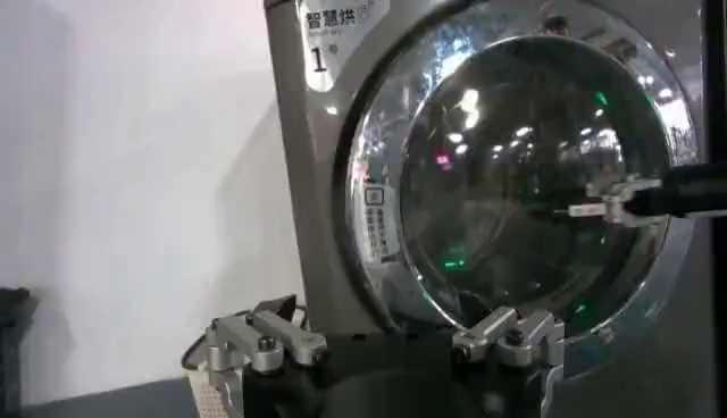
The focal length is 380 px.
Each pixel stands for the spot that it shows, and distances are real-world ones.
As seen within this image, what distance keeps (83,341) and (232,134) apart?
2.871 feet

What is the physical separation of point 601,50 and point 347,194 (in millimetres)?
411

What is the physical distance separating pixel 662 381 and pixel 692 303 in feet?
0.492

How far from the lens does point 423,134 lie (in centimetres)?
53.9

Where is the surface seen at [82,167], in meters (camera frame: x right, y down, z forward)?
(-0.954, -0.157, 1.257)

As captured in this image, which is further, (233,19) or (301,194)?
(233,19)

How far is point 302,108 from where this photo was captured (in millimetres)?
518

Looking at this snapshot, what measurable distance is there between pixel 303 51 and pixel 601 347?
63.1 centimetres

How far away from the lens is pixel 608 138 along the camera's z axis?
57.6 centimetres

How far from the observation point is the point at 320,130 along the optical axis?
0.520 meters

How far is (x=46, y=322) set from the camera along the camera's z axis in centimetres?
127.1

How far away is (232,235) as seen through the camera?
1.276 meters

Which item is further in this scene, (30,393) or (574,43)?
(30,393)

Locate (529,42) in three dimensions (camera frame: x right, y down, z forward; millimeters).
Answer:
(229, -237, 516)

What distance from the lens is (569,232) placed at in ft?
2.013

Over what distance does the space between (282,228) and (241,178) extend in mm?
219

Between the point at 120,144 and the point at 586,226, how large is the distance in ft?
4.514

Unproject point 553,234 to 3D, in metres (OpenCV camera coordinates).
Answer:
(0.313, 0.034, 0.618)

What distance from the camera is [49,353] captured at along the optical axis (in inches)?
50.23

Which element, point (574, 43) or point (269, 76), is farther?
point (269, 76)

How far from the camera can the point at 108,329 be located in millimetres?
1277
